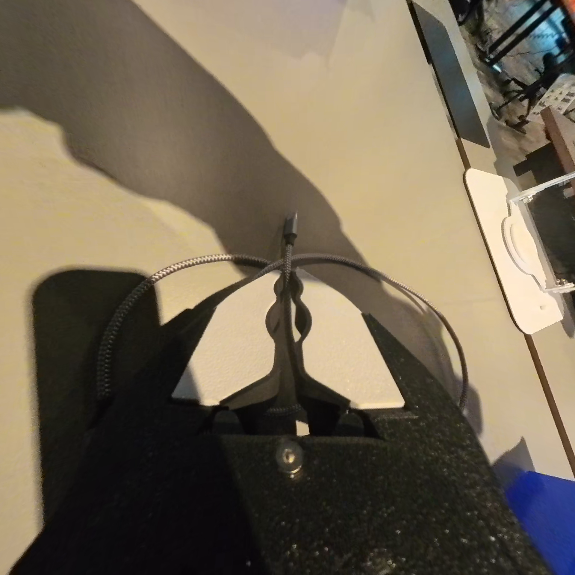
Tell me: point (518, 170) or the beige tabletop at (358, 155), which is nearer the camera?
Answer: the beige tabletop at (358, 155)
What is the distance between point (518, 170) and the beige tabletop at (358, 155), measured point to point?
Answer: 1925 millimeters
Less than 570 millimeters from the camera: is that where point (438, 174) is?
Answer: yep
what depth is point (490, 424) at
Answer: 223 millimeters
